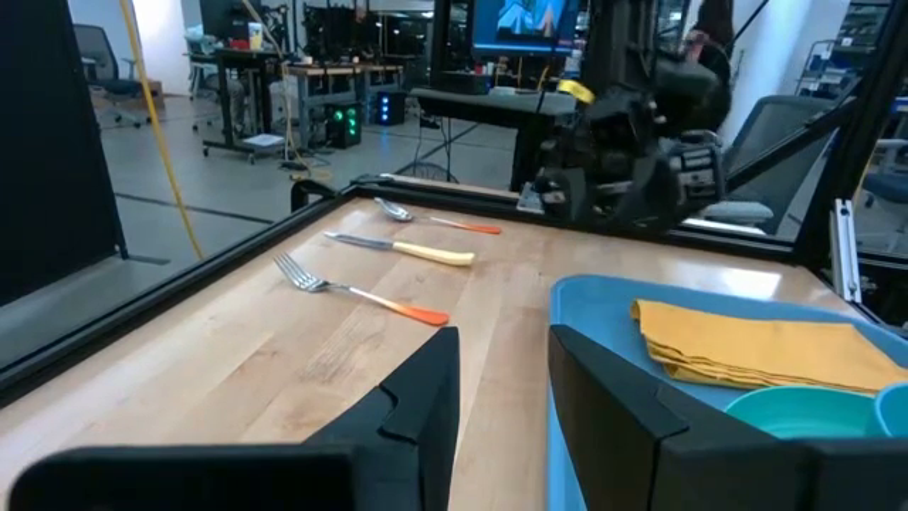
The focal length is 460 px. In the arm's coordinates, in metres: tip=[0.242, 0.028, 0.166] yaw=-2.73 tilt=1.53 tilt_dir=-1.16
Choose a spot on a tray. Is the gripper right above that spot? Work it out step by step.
Tray: pixel (610, 307)
Going straight down, the gripper lands: below the image
Offset right in the image ≈ 0.177 m
Offset up in the image ≈ 0.367 m
Image right, in the arm's axes = (cos(yaw), sin(yaw)) = (cos(-2.73), sin(-2.73)) = (-0.916, -0.400)
Image up, in the arm's axes = (-sin(yaw), cos(yaw)) = (0.400, -0.916)
Move = offset right × image right + offset up × image up = 0.177 × (-0.916, -0.400) + 0.367 × (0.400, -0.916) = (-0.015, -0.407) m
New position = tip + move = (0.242, 0.028) + (-0.015, -0.407) = (0.227, -0.379) m
Length of the move = √((-0.015)² + (-0.407)²) = 0.407 m
Lined up (within 0.02 m)? 0.407 ≥ 0.02, so no
